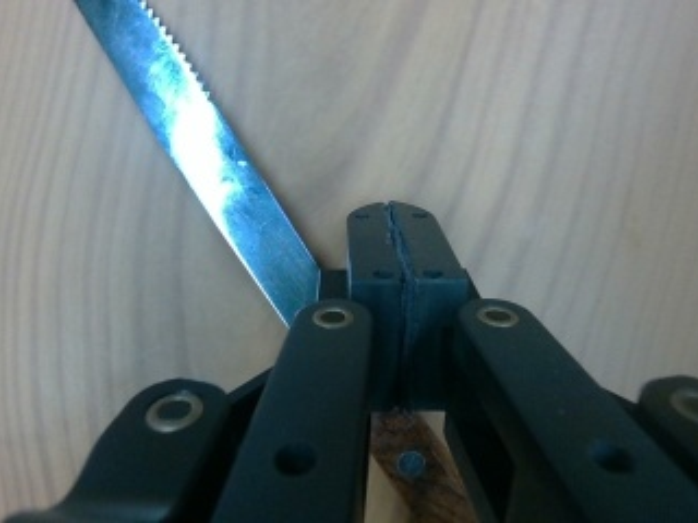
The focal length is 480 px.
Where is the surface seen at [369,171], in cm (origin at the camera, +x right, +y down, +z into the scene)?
(0.5, -2.1, 10.9)

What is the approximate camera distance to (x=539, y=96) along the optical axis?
107 mm

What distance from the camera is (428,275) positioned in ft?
0.264

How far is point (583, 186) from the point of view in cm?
10.8

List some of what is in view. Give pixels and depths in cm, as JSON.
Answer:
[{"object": "steak knife", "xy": [208, 142], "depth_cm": 10.9}]

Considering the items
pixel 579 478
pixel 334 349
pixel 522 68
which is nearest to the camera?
pixel 579 478

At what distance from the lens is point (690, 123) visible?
0.106 meters

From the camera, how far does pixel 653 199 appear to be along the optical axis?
10.7 cm

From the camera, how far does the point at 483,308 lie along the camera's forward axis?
7.8cm

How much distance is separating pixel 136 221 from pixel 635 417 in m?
0.106

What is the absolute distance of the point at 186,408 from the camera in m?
0.060

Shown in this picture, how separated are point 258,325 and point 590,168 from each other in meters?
0.085

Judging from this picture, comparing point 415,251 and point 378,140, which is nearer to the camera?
point 415,251

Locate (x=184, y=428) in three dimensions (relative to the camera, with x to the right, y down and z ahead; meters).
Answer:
(-0.020, 0.020, 0.057)

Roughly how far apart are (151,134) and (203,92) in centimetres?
1.6

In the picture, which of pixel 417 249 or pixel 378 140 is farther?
pixel 378 140

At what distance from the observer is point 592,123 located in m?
0.107

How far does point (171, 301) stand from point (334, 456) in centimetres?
7.6
